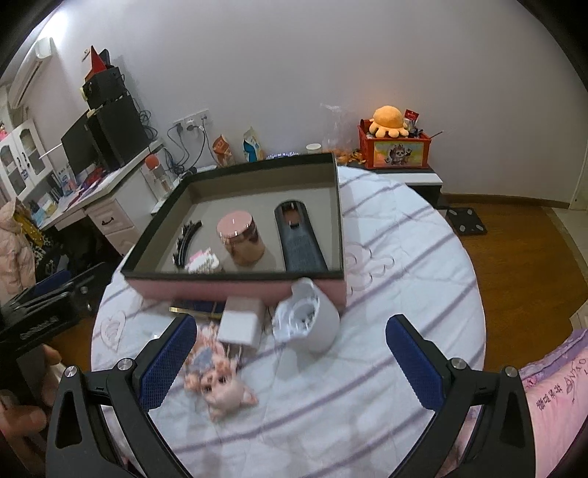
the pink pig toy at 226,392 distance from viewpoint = 153 mm
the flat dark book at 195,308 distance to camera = 239 mm
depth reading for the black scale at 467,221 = 1127 mm
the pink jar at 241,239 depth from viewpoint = 248 mm
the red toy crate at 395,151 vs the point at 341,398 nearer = the point at 341,398
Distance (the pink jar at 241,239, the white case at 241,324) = 93 mm
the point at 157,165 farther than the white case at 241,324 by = 757 mm
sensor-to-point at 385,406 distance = 143 mm
